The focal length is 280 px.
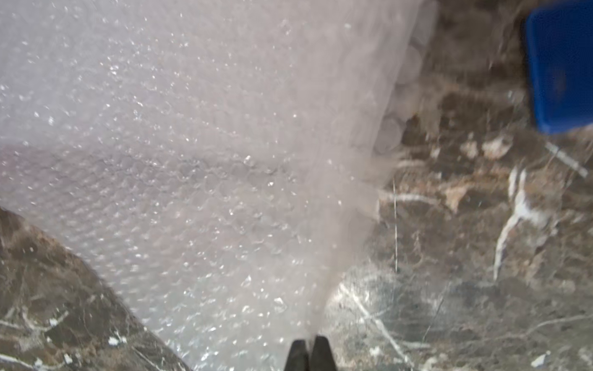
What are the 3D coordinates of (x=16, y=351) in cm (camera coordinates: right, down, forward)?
(-28.7, 16.0, 30.0)

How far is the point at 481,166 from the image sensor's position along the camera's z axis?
0.559 ft

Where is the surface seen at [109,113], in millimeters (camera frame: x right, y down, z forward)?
(-121, -43, 191)

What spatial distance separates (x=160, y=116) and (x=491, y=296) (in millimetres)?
245

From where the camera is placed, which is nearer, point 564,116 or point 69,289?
point 564,116

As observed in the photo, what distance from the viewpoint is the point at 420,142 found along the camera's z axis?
0.573ft

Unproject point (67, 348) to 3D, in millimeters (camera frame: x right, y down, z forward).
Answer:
(-223, 150, 284)

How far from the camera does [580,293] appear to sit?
0.174 meters

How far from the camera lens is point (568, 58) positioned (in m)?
0.125

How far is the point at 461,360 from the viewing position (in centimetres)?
20.1

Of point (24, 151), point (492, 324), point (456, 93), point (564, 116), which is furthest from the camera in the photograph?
point (24, 151)

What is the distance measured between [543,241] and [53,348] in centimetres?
43.1

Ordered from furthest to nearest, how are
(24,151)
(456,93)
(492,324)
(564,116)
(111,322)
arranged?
(111,322)
(24,151)
(492,324)
(456,93)
(564,116)

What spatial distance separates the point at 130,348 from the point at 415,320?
10.04 inches

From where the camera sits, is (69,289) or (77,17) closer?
(77,17)

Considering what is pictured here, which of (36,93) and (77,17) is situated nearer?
(77,17)

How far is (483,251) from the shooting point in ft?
0.595

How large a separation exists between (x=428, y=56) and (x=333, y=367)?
0.525ft

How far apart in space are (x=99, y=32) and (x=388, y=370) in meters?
0.296

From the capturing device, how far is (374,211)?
0.191 meters

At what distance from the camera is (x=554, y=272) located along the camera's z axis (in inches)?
6.88

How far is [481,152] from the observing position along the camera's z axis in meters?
0.169

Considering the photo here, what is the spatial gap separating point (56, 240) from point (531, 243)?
36.8 centimetres
